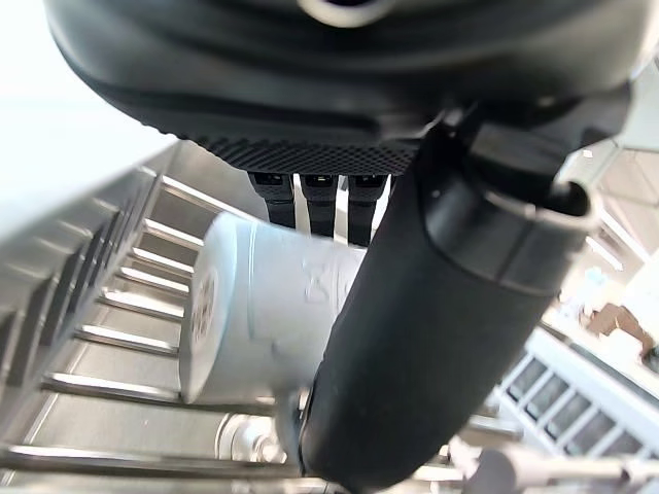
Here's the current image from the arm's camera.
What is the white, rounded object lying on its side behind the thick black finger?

It looks like a white cup or mug.

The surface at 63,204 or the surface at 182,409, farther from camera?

the surface at 182,409

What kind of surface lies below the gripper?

It is a rack of shiny metal bars over a metal base.

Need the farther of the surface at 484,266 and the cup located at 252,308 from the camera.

the cup located at 252,308

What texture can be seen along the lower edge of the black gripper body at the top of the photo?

It has a fine, ridged or bumpy grid-like texture.

